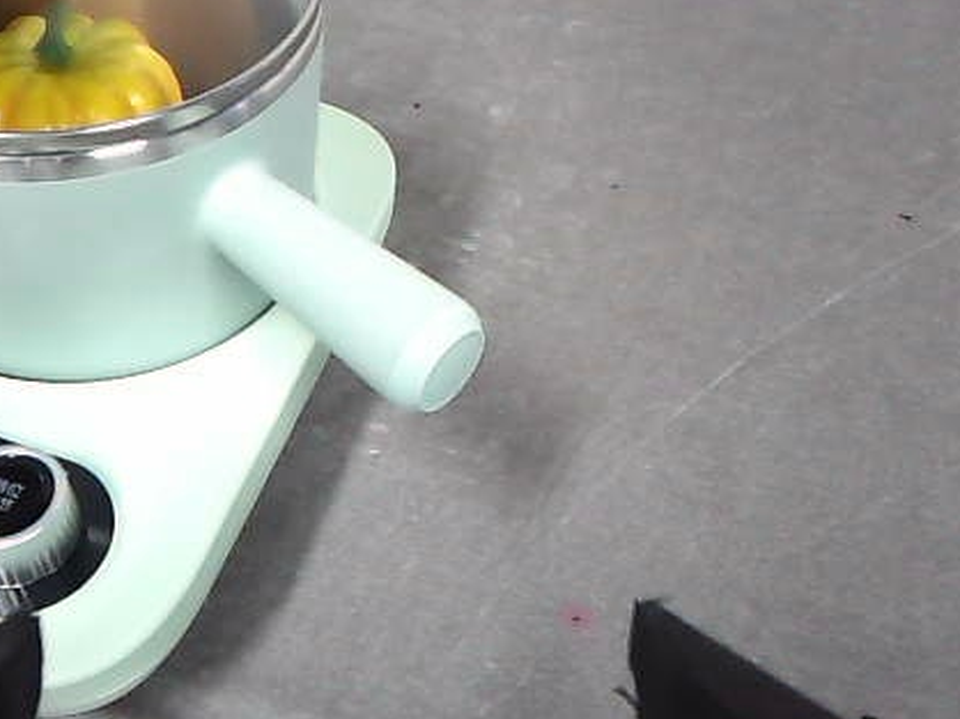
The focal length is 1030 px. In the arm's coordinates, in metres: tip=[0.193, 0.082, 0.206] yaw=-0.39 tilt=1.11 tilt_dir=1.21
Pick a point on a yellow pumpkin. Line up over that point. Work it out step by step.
Yellow pumpkin: pixel (58, 74)
Spot straight below the gripper: below the image
Error right in the image ≈ -0.094 m
Error up in the image ≈ 0.238 m
Image right, in the arm's axes = (cos(yaw), sin(yaw)) = (cos(-0.39), sin(-0.39)) = (0.925, -0.380)
Image up, in the arm's axes = (-sin(yaw), cos(yaw)) = (0.380, 0.925)
Move = error right × image right + error up × image up = -0.094 × (0.925, -0.380) + 0.238 × (0.380, 0.925) = (0.003, 0.256) m
Target = tip + move = (0.193, 0.082) + (0.003, 0.256) = (0.196, 0.338) m
Length of the move = √(0.003² + 0.256²) = 0.256 m
Lined up to begin with (within 0.02 m)? 0.256 ≥ 0.02, so no
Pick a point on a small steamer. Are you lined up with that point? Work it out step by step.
Small steamer: pixel (88, 235)
Spot straight below the gripper: below the image
Error right in the image ≈ -0.069 m
Error up in the image ≈ 0.155 m
Image right, in the arm's axes = (cos(yaw), sin(yaw)) = (cos(-0.39), sin(-0.39)) = (0.925, -0.380)
Image up, in the arm's axes = (-sin(yaw), cos(yaw)) = (0.380, 0.925)
Move = error right × image right + error up × image up = -0.069 × (0.925, -0.380) + 0.155 × (0.380, 0.925) = (-0.005, 0.170) m
Target = tip + move = (0.193, 0.082) + (-0.005, 0.170) = (0.188, 0.252) m
Length of the move = √((-0.005)² + 0.170²) = 0.170 m
Lined up (within 0.02 m)? 0.170 ≥ 0.02, so no
